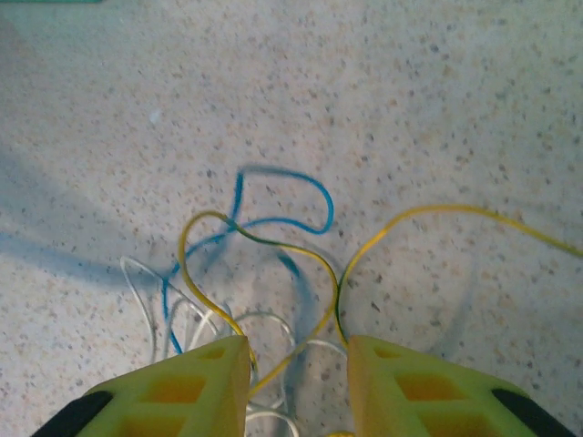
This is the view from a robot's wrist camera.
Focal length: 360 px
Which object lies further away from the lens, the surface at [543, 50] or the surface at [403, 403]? I think the surface at [543, 50].
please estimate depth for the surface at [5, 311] Maybe 21.2 cm.
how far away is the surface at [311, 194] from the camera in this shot Depth: 15.8 cm.
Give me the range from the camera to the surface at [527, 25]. Close to 14.7 cm.
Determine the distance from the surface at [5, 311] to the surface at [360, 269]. The distance is about 21.5 cm.
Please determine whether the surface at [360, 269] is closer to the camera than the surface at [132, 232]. yes
